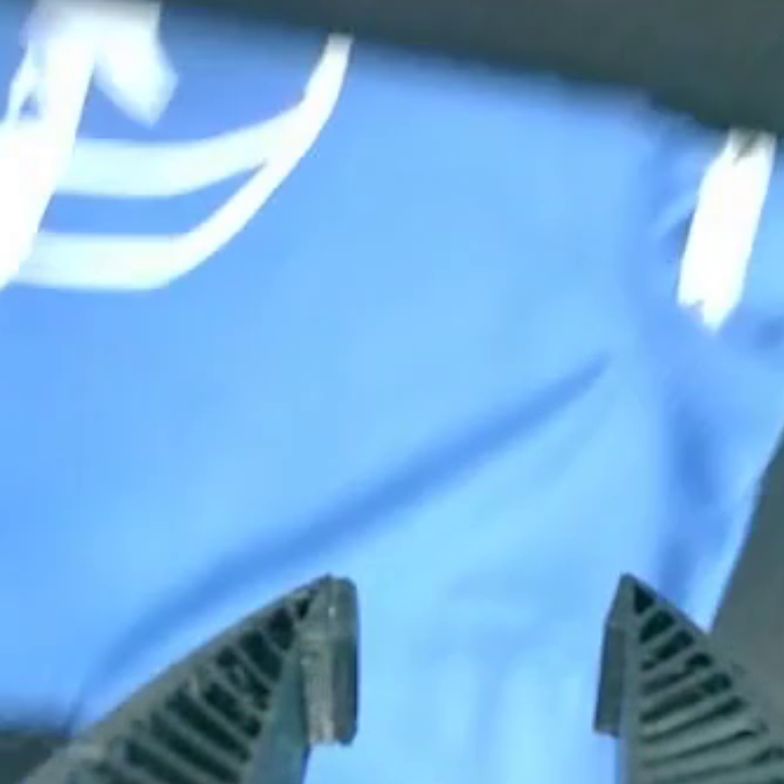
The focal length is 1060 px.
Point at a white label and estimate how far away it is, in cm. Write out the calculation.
Pixel: (735, 181)
Opposite edges: (702, 318), (746, 133)
Apparent span = √((746 − 702)² + (318 − 133)²) = 190 px
True span ≈ 4.4 cm
Depth = focal length × true span ÷ apparent span = 1060 × 4.4 ÷ 190 = 24.5 cm
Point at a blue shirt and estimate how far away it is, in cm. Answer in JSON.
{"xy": [83, 322], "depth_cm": 24.6}
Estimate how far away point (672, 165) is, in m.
0.249
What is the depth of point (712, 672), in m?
0.111
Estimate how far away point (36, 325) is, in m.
0.245
